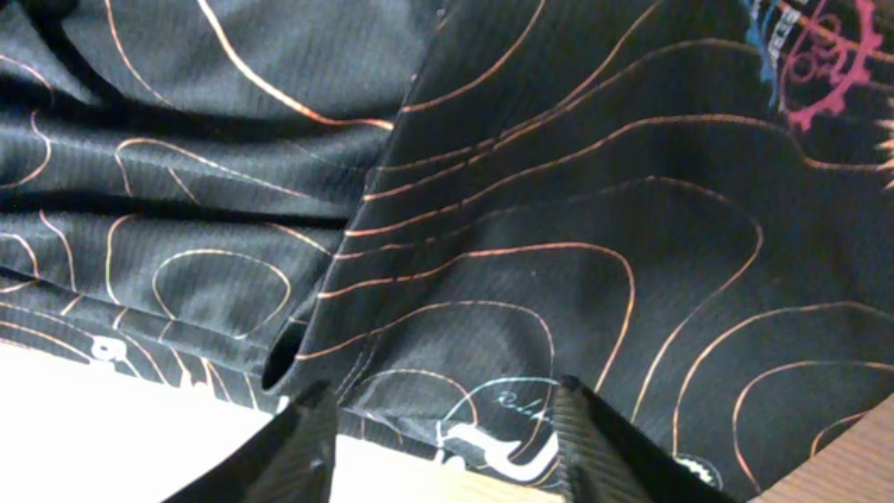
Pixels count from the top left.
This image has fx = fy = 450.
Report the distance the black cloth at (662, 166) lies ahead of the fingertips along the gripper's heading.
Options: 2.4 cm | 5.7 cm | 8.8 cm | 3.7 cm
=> 3.7 cm
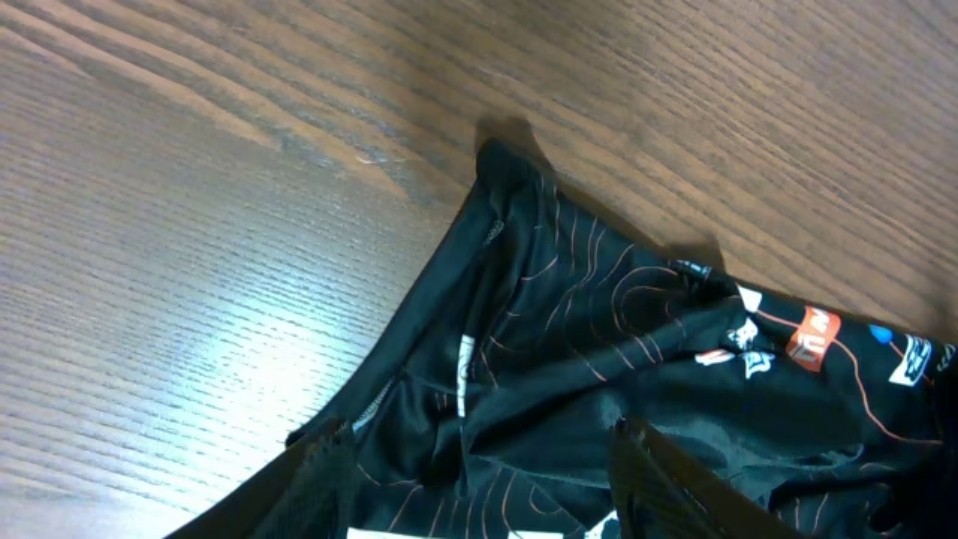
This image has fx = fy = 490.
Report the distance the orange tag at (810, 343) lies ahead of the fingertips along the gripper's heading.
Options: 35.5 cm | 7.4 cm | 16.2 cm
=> 16.2 cm
